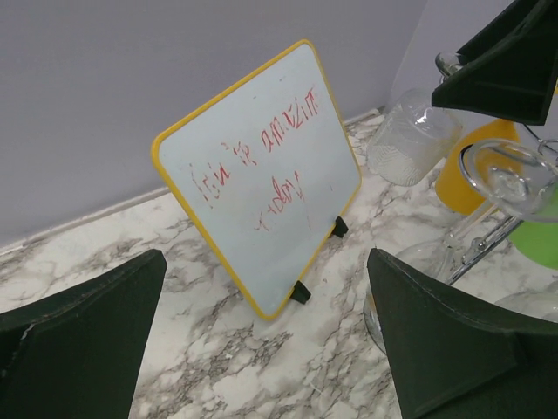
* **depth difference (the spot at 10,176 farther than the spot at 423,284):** 34.8 cm.
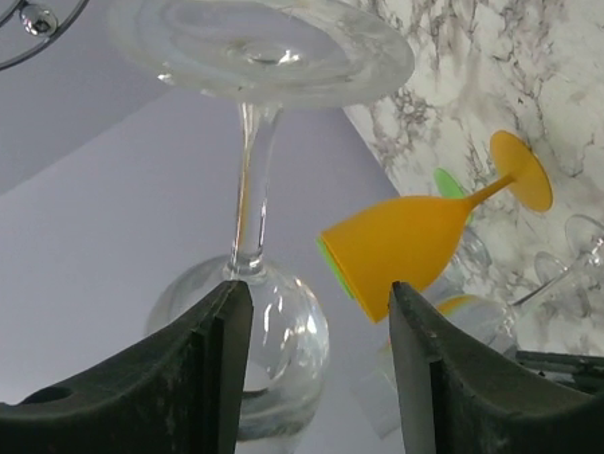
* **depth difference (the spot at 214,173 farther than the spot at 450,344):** 88.8 cm.
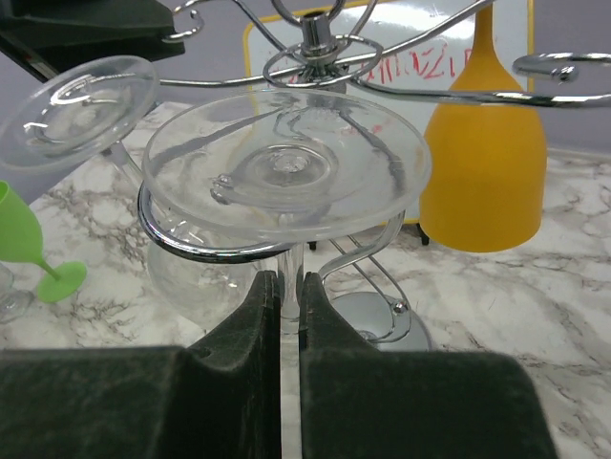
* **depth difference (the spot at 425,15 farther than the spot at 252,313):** 34.6 cm.
